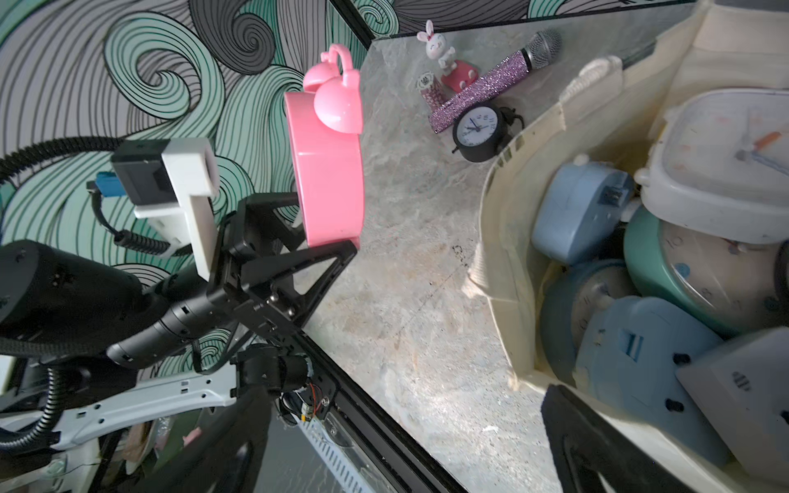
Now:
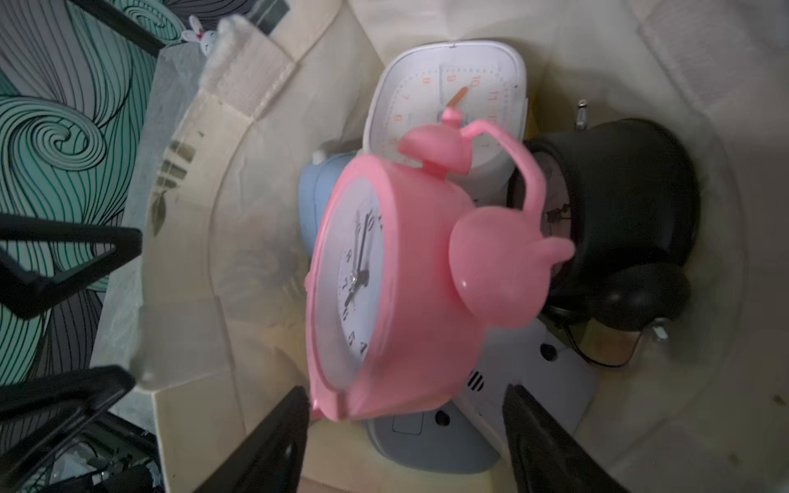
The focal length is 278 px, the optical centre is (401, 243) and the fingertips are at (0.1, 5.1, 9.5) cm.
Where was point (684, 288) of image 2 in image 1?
out of view
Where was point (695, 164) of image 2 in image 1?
out of view
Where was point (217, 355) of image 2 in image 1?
[511, 290]
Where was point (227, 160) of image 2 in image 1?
[532, 153]
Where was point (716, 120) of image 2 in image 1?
out of view
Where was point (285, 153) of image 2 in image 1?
[557, 153]
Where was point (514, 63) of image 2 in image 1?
out of view
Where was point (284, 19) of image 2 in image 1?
[642, 60]
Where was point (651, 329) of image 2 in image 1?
out of view
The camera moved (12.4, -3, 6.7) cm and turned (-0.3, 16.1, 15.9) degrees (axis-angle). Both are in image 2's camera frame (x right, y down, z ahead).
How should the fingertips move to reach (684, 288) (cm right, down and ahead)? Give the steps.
Same point in image 1: out of view, so can't triangulate
Depth ~ 9.7 cm
Right of the camera = (x - centre x) * depth / focal length = (684 - 401) * 9.7 / 278 = 9.9 cm
Down from the camera = (y - centre y) * depth / focal length = (288 - 243) * 9.7 / 278 = 1.6 cm
From the fingertips = (right, down, depth) - fingertips = (9.9, 1.6, 9.7) - (0.1, 5.1, 9.5) = (9.8, -3.5, 0.2) cm
Between the fingers? no
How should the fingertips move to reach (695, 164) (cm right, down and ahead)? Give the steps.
Same point in image 1: out of view, so can't triangulate
Depth ~ 10.4 cm
Right of the camera ~ 11.1 cm
Down from the camera ~ -2.8 cm
From the fingertips = (right, down, depth) - fingertips = (11.1, -2.8, 10.4) - (0.1, 5.1, 9.5) = (11.0, -7.9, 0.9) cm
Between the fingers? no
